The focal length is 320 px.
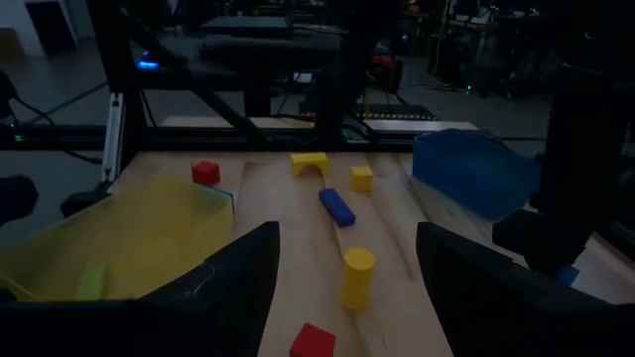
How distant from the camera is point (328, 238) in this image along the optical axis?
0.421m

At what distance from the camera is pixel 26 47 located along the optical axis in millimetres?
3884

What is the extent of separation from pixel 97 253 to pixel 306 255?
0.229 meters

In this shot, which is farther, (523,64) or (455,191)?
(523,64)

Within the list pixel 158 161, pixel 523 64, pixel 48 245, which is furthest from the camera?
pixel 523 64

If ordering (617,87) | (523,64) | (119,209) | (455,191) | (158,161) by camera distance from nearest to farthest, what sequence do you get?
(617,87) → (119,209) → (455,191) → (158,161) → (523,64)

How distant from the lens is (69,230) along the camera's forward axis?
1.058 feet

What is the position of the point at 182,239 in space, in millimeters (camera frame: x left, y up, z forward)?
(169, -73, 390)

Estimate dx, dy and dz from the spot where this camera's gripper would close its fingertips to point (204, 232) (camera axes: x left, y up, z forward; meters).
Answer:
(0.132, -0.037, 0.229)

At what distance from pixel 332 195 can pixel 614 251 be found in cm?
39.3

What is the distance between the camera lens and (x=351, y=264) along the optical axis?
0.305 meters

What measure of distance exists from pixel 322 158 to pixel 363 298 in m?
0.282

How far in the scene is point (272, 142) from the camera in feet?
2.042

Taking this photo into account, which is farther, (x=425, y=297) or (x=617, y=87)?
(x=425, y=297)

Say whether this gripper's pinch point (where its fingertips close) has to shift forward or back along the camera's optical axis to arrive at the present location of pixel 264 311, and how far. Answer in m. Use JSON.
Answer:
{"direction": "back", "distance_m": 0.022}

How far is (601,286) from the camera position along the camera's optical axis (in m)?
0.379

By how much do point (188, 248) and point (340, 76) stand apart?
37.8 cm

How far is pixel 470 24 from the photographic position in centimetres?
446.2

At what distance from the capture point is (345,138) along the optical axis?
65.4 cm

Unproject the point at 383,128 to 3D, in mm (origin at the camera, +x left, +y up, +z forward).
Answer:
(-145, 118, 740)

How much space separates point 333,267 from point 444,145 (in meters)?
0.356

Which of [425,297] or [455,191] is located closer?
[425,297]

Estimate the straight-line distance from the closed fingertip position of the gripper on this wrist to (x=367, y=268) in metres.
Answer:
0.206

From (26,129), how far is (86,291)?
460 mm

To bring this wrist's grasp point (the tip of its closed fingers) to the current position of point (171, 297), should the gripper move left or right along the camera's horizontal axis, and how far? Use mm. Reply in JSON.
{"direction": "left", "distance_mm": 38}

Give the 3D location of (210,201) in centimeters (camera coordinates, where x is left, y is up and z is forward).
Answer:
(12.9, -2.6, 37.9)

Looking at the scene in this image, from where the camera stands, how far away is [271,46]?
882mm
